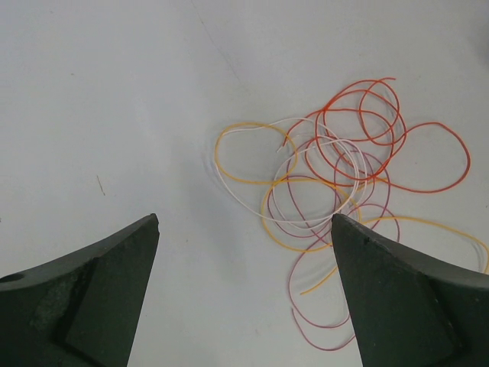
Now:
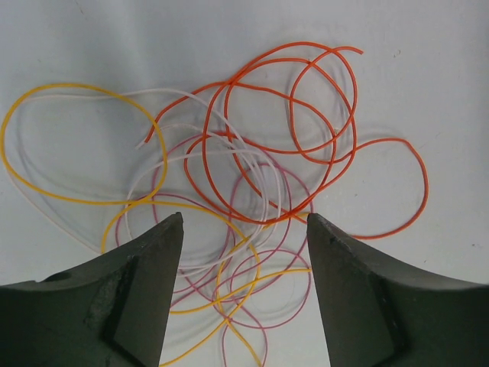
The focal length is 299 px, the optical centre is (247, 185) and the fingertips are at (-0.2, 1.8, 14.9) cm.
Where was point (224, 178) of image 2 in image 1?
[328, 161]
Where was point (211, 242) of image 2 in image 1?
[325, 203]
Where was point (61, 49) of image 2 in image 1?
[237, 108]
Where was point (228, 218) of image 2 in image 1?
[334, 186]
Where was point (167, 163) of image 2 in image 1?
[297, 155]
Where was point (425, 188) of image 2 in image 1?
[467, 153]
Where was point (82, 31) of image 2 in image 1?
[247, 98]
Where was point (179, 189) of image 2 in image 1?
[302, 172]
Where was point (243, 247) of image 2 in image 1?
[345, 204]
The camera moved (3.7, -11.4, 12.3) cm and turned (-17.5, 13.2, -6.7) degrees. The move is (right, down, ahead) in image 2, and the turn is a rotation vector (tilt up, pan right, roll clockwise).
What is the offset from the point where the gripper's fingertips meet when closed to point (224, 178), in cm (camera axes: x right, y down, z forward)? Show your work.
In image 1: (328, 161)
Lens distortion: small
Corrected for the turn = (328, 161) rotated by (17.5, -13.2, 6.7) degrees = (268, 72)
Parallax in y = 72 − 178 = -106 px
Pixels from centre = 72 − 185 = -113 px
Depth = (focal length × move down − pixels from centre × move ahead) / parallax = (299 × (-11.4) − (-113) × 12.3) / (-106) = (-3408.6 − (-1389.9)) / (-106) = -2018.7 / (-106) = 19.0 cm
Right of the camera = (x − centre x) × depth / focal length = (224 − 247) × 19.0 / 299 = -1.5 cm
Down from the camera = (y − centre y) × depth / focal length = (178 − 185) × 19.0 / 299 = -0.4 cm
From the fingertips = (right, down, depth) − fingertips = (-1.5, -0.4, 19.0) − (-0.2, 1.8, 14.9) = (-1.3, -2.2, 4.1) cm
Would the fingertips close on that exact spot? no
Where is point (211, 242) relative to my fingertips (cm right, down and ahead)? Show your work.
In image 1: (325, 203)
Lens distortion: small
Corrected for the turn = (325, 203) rotated by (17.5, -13.2, 6.7) degrees = (258, 116)
Parallax in y = 116 − 242 = -126 px
Pixels from centre = 116 − 185 = -69 px
Depth = (focal length × move down − pixels from centre × move ahead) / parallax = (299 × (-11.4) − (-69) × 12.3) / (-126) = (-3408.6 − (-848.7)) / (-126) = -2559.9 / (-126) = 20.3 cm
Right of the camera = (x − centre x) × depth / focal length = (211 − 247) × 20.3 / 299 = -2.4 cm
Down from the camera = (y − centre y) × depth / focal length = (242 − 185) × 20.3 / 299 = 3.9 cm
From the fingertips = (right, down, depth) − fingertips = (-2.4, 3.9, 20.3) − (-0.2, 1.8, 14.9) = (-2.2, 2.1, 5.4) cm
Would the fingertips close on that exact spot? no
